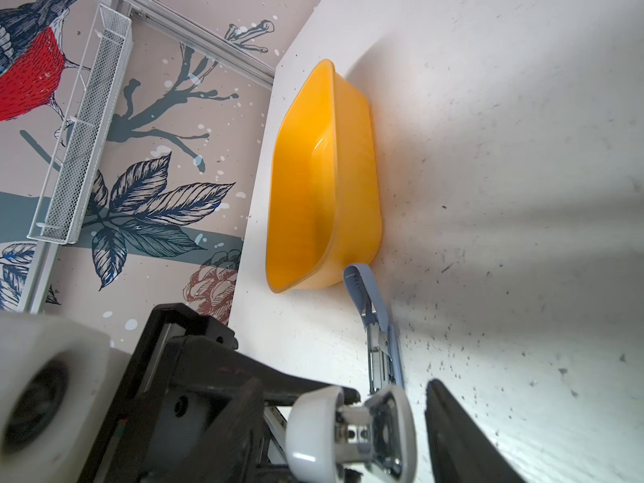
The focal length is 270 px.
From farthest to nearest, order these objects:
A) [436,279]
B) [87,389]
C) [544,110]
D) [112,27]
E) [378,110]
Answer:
1. [112,27]
2. [378,110]
3. [436,279]
4. [544,110]
5. [87,389]

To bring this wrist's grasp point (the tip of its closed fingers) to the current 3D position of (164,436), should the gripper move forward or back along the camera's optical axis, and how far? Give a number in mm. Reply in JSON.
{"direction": "forward", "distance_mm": 22}

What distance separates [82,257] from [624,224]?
33.24 inches

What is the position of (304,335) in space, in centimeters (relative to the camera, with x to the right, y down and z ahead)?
(-2.2, 11.7, 36.9)

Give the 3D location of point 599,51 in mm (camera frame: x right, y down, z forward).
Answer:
(157, -101, 140)

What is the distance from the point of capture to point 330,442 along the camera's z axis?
87 millimetres

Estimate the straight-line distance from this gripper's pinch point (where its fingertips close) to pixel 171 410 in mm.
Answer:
76

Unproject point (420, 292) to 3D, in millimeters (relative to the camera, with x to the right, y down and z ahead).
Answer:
(81, 39, 218)

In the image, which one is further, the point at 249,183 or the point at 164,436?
the point at 249,183

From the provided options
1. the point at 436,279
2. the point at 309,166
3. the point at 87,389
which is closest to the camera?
the point at 87,389

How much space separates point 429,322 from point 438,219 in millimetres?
77

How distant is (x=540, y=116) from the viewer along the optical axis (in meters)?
0.161

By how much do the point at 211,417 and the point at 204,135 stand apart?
0.750 metres

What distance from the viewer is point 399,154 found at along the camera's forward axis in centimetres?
26.8

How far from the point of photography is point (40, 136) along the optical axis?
1.988ft

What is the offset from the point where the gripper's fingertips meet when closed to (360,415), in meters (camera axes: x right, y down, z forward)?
(0.007, 0.007, -0.001)

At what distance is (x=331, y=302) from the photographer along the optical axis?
0.327 metres

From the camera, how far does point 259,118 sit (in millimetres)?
819

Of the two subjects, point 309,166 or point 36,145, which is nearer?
point 309,166

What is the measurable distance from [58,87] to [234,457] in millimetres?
842

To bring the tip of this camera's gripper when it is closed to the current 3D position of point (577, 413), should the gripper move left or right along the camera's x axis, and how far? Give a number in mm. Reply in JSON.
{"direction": "right", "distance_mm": 119}

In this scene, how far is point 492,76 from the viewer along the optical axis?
194 millimetres

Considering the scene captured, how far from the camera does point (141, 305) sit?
0.683m

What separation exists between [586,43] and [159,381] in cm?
28.0

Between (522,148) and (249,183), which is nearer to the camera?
(522,148)

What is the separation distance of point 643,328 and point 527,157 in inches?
4.05

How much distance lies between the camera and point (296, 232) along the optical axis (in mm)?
381
